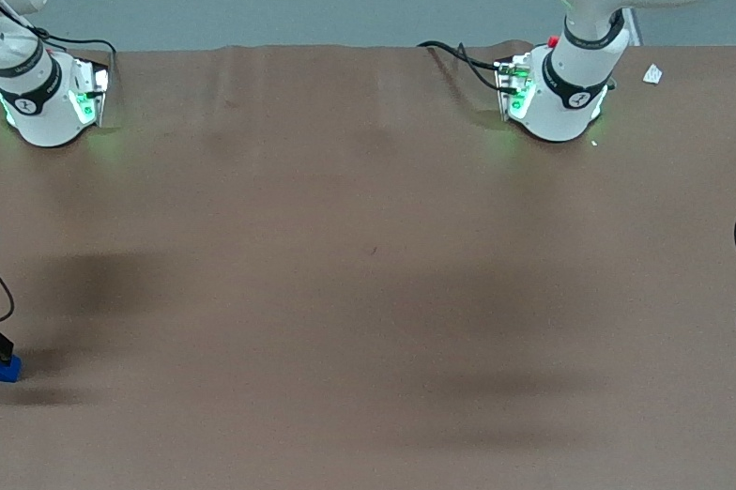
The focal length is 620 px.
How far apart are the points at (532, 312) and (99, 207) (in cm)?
86.5
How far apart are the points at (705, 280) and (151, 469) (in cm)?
107.1
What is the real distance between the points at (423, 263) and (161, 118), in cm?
63.7
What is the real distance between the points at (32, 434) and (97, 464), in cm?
13.1
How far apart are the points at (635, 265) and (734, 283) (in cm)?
18.2
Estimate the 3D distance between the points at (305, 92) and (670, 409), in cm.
93.6
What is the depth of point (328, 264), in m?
1.189
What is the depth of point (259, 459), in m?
1.061
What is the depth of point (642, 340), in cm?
112.2
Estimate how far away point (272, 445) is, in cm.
106.6
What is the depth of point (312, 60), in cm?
135.2
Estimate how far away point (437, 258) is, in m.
1.186
